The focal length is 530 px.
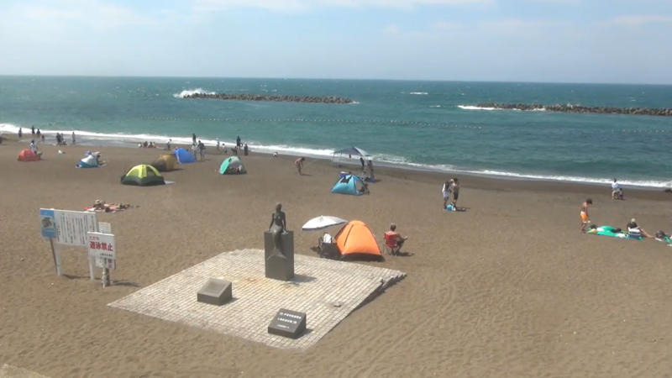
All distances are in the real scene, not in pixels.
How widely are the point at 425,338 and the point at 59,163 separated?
24.9 metres

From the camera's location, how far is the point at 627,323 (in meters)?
9.38

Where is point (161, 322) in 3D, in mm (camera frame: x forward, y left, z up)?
(8891, 2943, -2263)

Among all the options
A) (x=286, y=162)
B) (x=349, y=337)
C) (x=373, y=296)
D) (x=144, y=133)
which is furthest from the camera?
(x=144, y=133)

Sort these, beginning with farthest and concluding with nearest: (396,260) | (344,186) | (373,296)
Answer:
(344,186) > (396,260) > (373,296)

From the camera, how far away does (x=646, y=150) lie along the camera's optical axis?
133ft

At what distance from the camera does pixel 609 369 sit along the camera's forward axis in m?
7.78

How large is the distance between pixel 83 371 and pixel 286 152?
3154 cm

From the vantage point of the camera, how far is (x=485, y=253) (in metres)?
13.6

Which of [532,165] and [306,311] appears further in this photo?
[532,165]

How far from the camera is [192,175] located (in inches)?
991

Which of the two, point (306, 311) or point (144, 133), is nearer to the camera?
point (306, 311)

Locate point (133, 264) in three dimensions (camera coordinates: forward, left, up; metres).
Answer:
(11.91, 4.59, -1.70)

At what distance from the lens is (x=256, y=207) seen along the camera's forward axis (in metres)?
18.6

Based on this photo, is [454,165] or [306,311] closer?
[306,311]

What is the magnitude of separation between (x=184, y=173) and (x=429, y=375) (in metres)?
20.6

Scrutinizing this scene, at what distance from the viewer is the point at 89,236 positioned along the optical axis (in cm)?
1029

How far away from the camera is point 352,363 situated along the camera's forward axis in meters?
7.80

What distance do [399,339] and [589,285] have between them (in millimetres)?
5226

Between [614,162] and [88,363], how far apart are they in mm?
35366

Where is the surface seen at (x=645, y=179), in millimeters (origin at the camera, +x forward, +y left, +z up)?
(29875, -17565, 548)

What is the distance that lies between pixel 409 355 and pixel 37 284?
7487 millimetres

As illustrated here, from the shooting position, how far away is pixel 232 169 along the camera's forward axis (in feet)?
85.0
